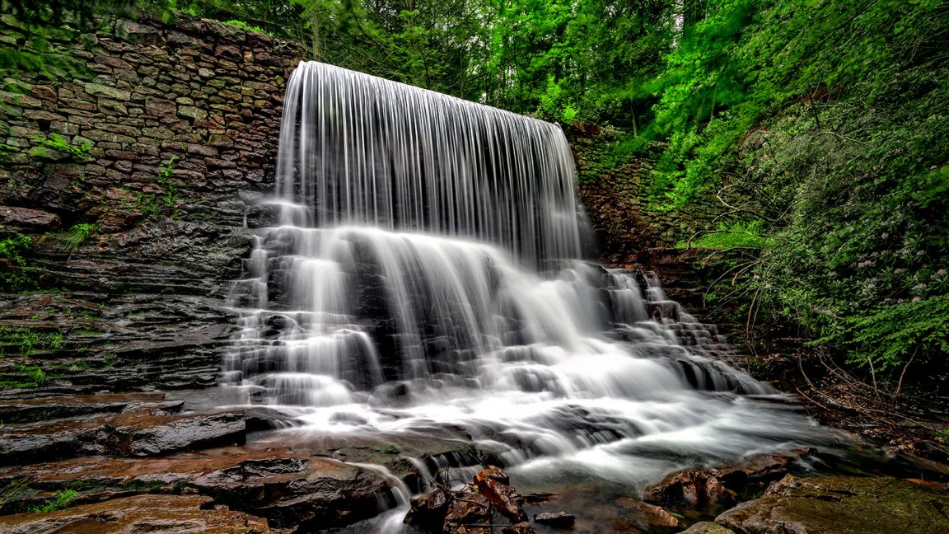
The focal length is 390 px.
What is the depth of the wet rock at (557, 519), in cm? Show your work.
Edges: (533, 519), (575, 519)
Physical size ~ 22.4 cm
Apparent size = 575 - 533 = 42 px
Depth = focal length * physical size / apparent size = 390 * 22.4 / 42 = 208.0 cm
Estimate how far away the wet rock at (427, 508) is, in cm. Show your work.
Edges: (439, 487), (425, 532)
Physical size ~ 24.4 cm
Apparent size = sqrt((439 - 425)**2 + (532 - 487)**2) = 47 px
Depth = focal length * physical size / apparent size = 390 * 24.4 / 47 = 202.5 cm
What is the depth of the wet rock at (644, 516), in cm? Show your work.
Edges: (614, 526), (683, 526)
Physical size ~ 39.5 cm
Apparent size = 683 - 614 = 69 px
Depth = focal length * physical size / apparent size = 390 * 39.5 / 69 = 223.3 cm
